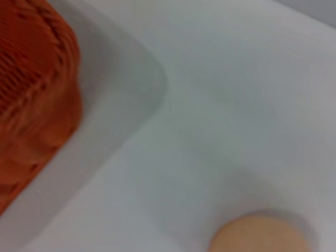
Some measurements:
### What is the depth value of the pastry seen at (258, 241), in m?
0.222 metres

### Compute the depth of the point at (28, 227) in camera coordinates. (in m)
0.263 metres

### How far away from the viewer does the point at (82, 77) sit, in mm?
301 millimetres

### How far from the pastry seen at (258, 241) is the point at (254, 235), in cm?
0.5 centimetres

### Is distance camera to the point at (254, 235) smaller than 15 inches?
yes

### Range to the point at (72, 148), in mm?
278 millimetres

